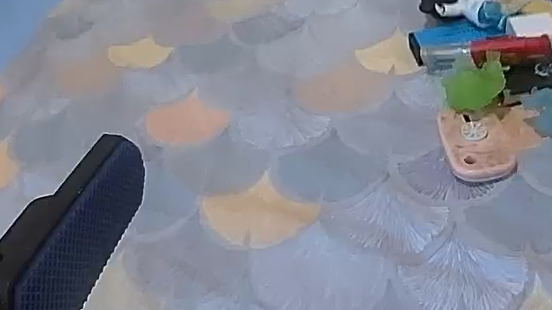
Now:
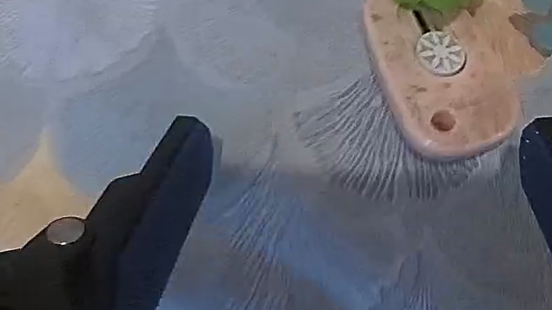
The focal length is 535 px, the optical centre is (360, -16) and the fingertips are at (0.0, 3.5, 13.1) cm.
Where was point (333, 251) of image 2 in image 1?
[410, 219]
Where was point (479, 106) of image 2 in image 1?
[491, 153]
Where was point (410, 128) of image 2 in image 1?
[454, 165]
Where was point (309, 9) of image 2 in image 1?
[410, 118]
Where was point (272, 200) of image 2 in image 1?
[382, 197]
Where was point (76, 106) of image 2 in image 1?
[285, 159]
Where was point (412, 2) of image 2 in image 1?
[461, 109]
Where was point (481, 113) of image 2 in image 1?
[491, 156]
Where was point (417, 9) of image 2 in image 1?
[465, 113]
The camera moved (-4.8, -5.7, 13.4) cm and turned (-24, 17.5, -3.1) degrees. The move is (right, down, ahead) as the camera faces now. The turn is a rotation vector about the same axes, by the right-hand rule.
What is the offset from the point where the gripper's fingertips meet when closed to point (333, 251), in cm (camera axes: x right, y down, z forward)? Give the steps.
Same point in image 1: (410, 219)
Lens distortion: large, but it has little effect on this depth
Corrected for the turn = (410, 219) rotated by (24, -17.5, 3.1) degrees = (239, -20)
Parallax in y = -20 - 251 = -271 px
Pixels from centre = -20 - (-16) = -4 px
Depth = (focal length * move down - pixels from centre * move ahead) / parallax = (535 * (-5.7) - (-4) * 13.4) / (-271) = (-3049.5 - (-53.6)) / (-271) = -2995.9 / (-271) = 11.1 cm
Right of the camera: about -0.6 cm
Down from the camera: about 6.1 cm
From the fingertips = (right, down, depth) - fingertips = (-0.6, 6.1, 11.1) - (0.0, 3.5, 13.1) = (-0.6, 2.6, -2.0) cm
Is that point where the fingertips would close? no
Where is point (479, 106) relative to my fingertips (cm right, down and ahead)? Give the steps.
Same point in image 1: (491, 153)
Lens distortion: too large to triangulate
Depth: about 13.2 cm
Right of the camera = (x - centre x) * depth / focal length = (479 - 360) * 13.2 / 535 = 2.9 cm
Down from the camera = (y - centre y) * depth / focal length = (106 - (-16)) * 13.2 / 535 = 3.0 cm
From the fingertips = (right, down, depth) - fingertips = (2.9, 3.0, 13.2) - (0.0, 3.5, 13.1) = (2.9, -0.5, 0.1) cm
Is that point where the fingertips would close? maybe
